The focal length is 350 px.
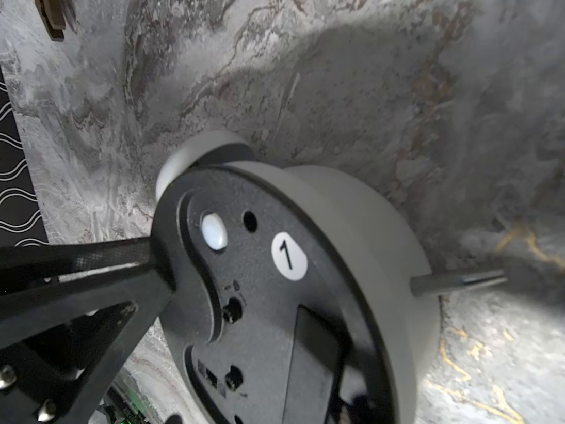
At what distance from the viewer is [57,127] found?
1.205ft

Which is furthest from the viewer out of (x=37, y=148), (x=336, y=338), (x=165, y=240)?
(x=37, y=148)

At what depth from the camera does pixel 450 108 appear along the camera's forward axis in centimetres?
10.8

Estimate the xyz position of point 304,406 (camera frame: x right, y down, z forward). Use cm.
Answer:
(0.7, 5.7, 10.4)

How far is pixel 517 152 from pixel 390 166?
1.45 inches

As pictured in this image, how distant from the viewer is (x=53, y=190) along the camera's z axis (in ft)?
1.441

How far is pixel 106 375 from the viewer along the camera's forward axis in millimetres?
133

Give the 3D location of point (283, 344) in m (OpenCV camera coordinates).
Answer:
(0.000, 0.039, 0.107)

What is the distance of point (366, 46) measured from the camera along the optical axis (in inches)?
4.79

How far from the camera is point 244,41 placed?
0.158 meters

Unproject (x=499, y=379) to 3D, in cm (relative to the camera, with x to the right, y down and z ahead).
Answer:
(7.1, 5.2, 11.4)

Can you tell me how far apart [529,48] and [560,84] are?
0.037 ft

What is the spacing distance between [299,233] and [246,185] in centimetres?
2.1

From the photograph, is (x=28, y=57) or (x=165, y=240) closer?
(x=165, y=240)

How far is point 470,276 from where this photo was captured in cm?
11.2

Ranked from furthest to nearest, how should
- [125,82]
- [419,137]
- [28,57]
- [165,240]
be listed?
[28,57], [125,82], [165,240], [419,137]

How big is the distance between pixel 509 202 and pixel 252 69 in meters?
0.111

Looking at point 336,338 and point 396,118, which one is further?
point 396,118

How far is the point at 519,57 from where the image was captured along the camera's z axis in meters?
0.095

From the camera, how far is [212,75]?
177 millimetres

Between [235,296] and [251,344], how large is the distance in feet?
0.056

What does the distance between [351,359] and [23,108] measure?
521mm
